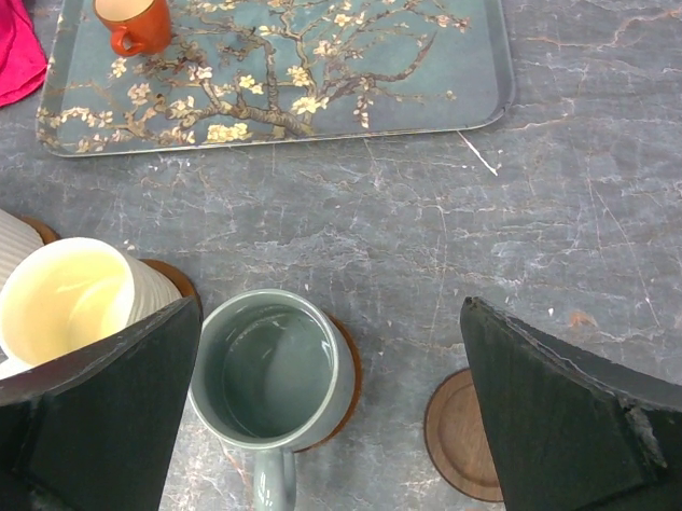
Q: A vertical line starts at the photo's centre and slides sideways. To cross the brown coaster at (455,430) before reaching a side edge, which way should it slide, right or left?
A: right
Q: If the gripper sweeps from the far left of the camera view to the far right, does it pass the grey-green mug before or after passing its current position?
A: before
